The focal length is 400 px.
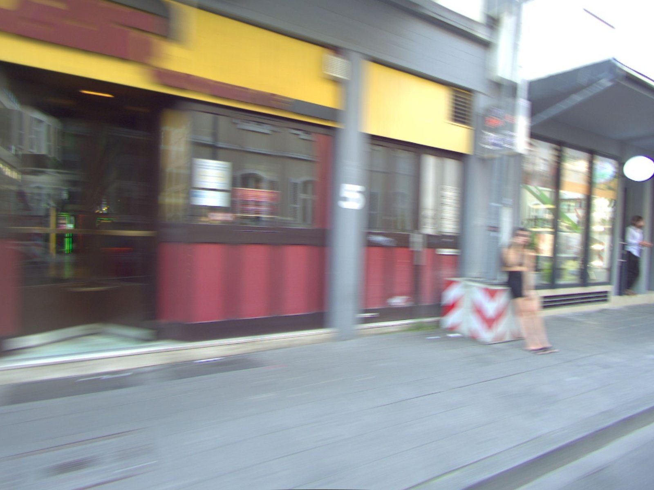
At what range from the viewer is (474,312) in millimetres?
5594

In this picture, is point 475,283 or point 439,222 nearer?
point 475,283

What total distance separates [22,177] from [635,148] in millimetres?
11746

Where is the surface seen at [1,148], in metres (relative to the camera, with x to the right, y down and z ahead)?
(-2.89, -0.82, 3.56)

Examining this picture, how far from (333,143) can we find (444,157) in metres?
2.11

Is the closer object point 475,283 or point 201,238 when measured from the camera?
point 201,238

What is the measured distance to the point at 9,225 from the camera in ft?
11.7

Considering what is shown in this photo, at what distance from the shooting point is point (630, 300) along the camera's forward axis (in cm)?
935

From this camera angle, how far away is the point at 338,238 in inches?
202

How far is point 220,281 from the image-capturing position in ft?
14.7

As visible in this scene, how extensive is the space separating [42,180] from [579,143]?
913 centimetres

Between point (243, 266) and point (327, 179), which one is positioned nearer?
point (243, 266)

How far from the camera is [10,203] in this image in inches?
144

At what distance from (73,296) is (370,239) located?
11.9 ft

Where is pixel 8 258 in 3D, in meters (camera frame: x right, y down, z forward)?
(-2.87, 0.12, 3.60)

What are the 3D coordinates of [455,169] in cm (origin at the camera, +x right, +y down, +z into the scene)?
(205, -117, 647)

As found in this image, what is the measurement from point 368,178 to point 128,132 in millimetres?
4827

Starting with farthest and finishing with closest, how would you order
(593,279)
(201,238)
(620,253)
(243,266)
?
(620,253) → (593,279) → (243,266) → (201,238)

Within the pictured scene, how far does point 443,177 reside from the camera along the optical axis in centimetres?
633

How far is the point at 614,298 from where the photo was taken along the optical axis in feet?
29.8

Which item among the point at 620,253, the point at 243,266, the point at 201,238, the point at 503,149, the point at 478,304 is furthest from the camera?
the point at 620,253

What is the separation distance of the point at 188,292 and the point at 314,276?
5.14 ft

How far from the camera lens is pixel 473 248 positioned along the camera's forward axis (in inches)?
253
